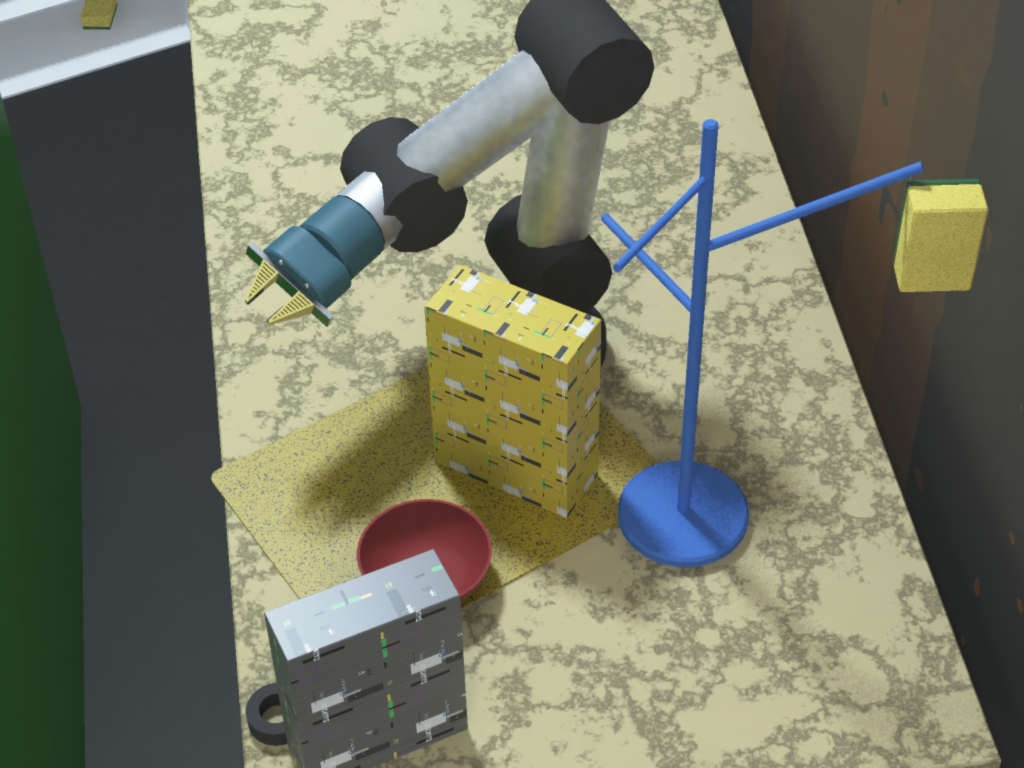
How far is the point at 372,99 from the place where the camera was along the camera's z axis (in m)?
2.475

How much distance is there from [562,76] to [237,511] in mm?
551

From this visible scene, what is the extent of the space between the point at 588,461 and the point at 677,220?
419 mm

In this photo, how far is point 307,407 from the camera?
213.1cm

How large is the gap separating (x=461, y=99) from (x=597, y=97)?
0.151 metres

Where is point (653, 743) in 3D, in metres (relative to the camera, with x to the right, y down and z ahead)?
(0.129, 0.327, 1.843)

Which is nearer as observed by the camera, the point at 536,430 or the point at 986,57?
the point at 986,57

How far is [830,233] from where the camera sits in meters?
2.407

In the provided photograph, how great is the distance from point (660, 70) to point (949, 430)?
68.6 cm

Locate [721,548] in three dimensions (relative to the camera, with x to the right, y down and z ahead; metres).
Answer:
(0.204, 0.160, 1.973)

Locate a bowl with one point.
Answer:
[425, 533]

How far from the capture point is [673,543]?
1.978 m

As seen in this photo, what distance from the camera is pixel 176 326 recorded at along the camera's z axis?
3.469m

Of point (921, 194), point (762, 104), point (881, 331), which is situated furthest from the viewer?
point (762, 104)

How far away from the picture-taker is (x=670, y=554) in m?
1.969

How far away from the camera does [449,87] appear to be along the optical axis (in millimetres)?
2488

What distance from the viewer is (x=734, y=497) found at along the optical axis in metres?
2.016

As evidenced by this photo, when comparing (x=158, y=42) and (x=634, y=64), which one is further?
(x=158, y=42)
